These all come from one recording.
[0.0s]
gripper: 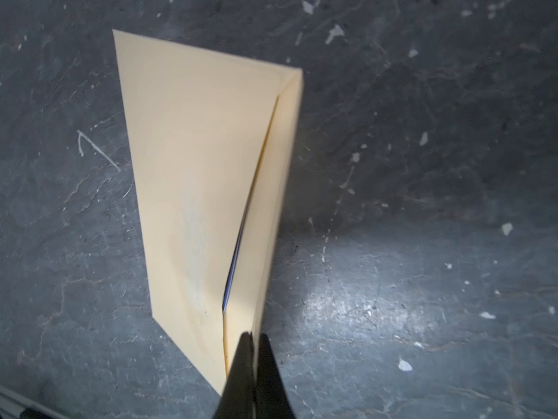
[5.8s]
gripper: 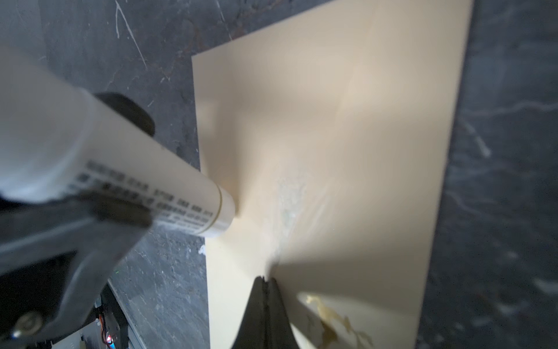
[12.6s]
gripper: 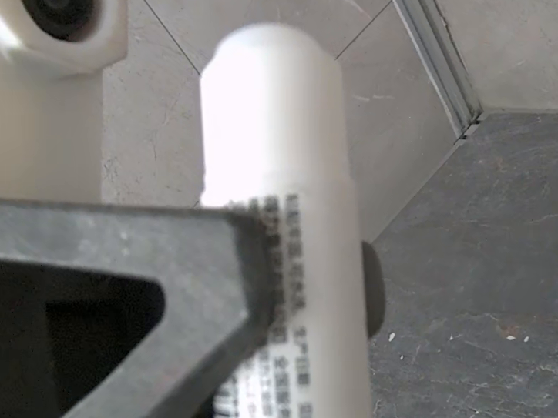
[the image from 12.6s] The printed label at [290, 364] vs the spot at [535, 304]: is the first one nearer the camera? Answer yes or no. Yes.
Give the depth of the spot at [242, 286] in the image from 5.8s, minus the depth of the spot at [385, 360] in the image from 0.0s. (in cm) -5.4
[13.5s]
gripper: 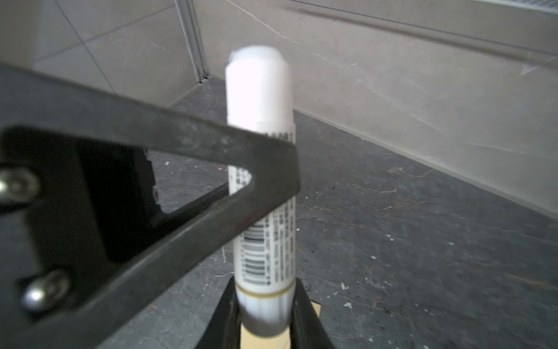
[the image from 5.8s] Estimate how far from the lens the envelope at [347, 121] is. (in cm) 6.5
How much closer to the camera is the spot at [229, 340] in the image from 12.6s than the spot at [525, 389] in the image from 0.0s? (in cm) 8.0
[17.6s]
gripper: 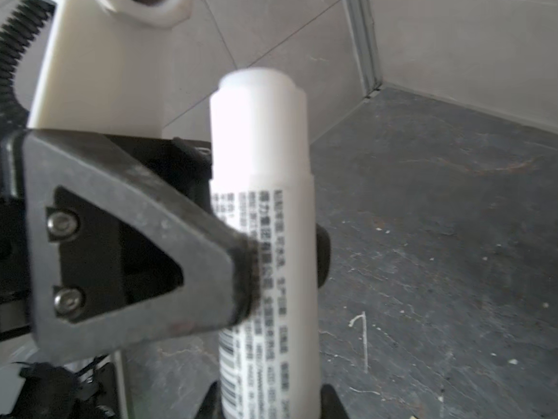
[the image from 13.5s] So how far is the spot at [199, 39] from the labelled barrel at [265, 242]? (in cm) 74.4
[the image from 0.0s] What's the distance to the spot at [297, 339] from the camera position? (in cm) 18.1
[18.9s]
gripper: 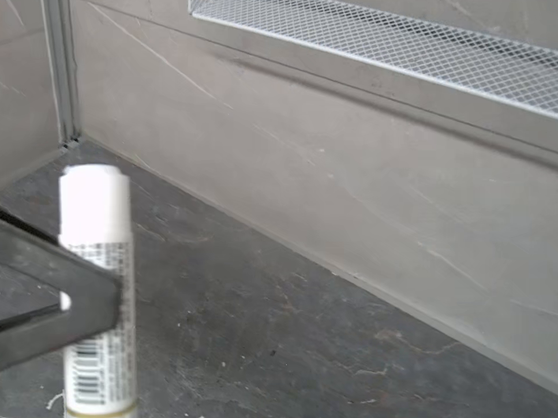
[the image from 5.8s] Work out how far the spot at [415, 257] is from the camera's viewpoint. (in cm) 6.0
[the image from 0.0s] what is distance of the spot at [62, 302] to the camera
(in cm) 26.5
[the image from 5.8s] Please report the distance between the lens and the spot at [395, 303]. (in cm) 6.5
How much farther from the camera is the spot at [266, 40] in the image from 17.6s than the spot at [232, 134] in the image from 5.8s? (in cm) 54.3
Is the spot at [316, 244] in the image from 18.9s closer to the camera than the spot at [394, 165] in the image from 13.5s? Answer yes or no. No.
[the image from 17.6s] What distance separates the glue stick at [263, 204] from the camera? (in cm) 6.7
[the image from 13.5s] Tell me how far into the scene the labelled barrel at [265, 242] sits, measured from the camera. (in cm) 6.7
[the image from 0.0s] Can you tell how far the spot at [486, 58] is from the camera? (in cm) 13.3
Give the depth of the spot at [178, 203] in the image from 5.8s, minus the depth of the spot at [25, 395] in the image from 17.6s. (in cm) -28.8
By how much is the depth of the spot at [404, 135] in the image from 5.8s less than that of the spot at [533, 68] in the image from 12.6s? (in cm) 60.5
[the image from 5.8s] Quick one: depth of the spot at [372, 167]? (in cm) 6.3
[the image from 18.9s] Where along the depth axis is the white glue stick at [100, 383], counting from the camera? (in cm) 10.7
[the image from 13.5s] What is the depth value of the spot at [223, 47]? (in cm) 60.6
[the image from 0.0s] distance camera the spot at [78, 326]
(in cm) 26.0
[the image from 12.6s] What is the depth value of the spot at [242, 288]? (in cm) 6.5
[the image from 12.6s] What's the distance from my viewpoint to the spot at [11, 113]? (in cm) 14.1
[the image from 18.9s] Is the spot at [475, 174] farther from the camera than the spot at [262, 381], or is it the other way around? spot at [475, 174]
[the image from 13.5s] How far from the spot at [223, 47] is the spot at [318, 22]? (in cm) 31.5
